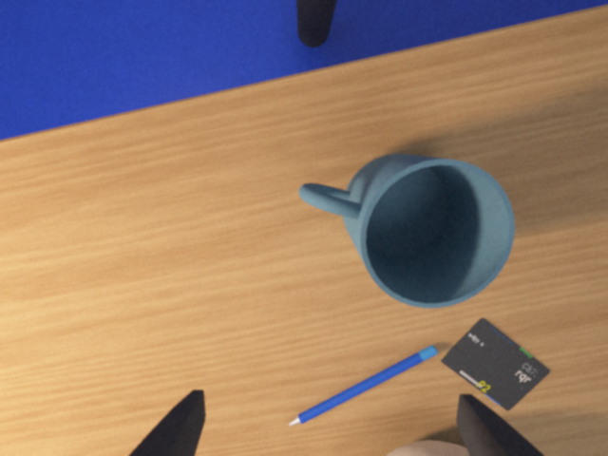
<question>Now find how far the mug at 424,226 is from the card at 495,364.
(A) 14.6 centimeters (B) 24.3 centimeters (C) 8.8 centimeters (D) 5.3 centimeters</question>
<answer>A</answer>
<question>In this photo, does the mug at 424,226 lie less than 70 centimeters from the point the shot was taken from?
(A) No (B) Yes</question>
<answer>B</answer>
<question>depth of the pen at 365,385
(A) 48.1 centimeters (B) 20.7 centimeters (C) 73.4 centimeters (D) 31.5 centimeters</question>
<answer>D</answer>
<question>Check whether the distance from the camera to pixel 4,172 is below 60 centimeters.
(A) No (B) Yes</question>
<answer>B</answer>
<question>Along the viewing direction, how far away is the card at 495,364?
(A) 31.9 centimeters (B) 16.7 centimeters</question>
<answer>A</answer>
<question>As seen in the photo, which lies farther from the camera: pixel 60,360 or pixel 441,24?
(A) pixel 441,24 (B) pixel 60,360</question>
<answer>A</answer>
